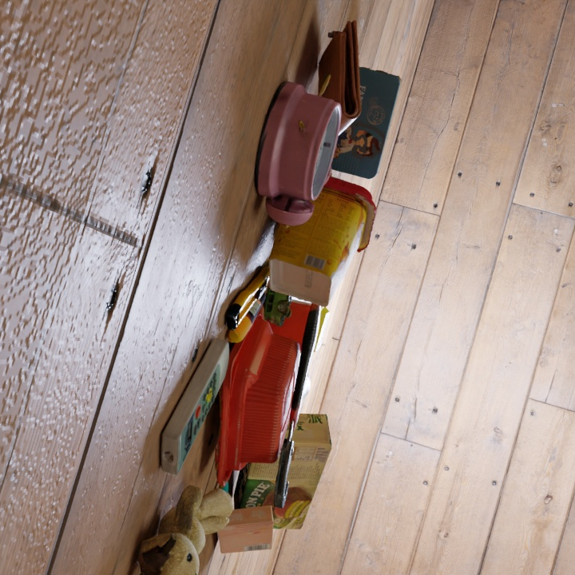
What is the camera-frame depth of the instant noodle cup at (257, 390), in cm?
88.4
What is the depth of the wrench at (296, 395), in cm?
88.0
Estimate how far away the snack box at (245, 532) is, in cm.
113.2
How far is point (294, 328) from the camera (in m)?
1.023
